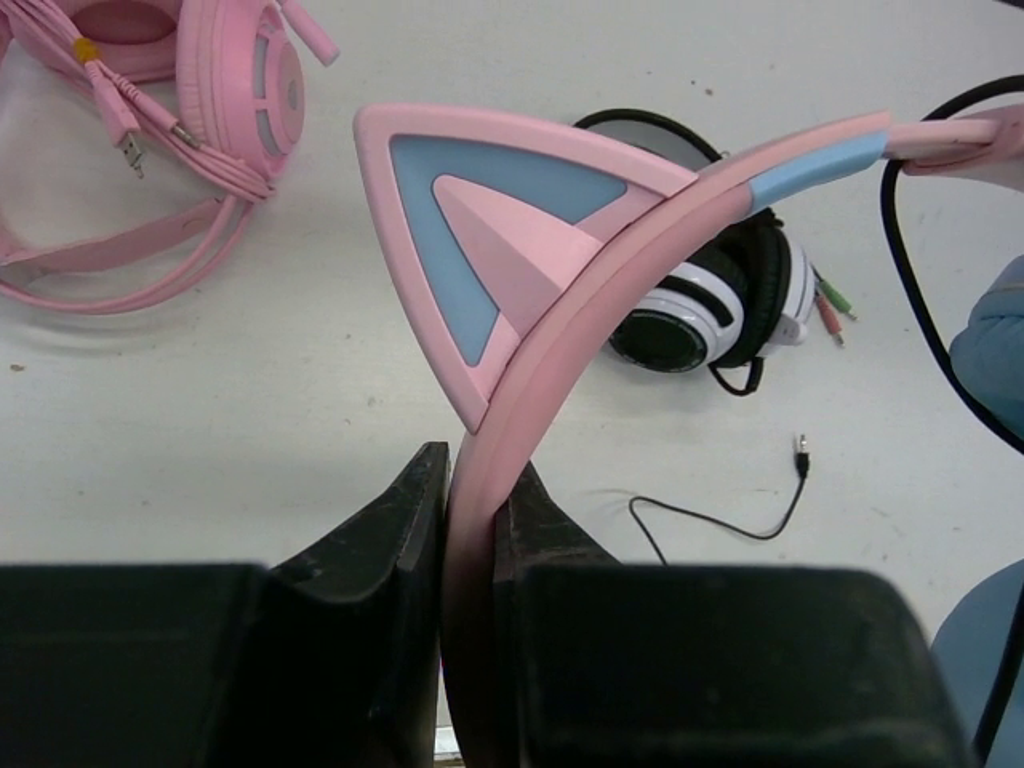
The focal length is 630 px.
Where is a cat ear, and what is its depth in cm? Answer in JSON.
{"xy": [496, 204], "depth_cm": 9.6}
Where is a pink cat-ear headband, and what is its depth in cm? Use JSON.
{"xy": [528, 231], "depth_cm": 9.7}
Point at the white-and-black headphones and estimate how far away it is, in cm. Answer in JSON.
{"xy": [738, 303], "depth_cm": 38.7}
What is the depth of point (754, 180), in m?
0.094
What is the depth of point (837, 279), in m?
0.527
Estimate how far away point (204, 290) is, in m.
0.387
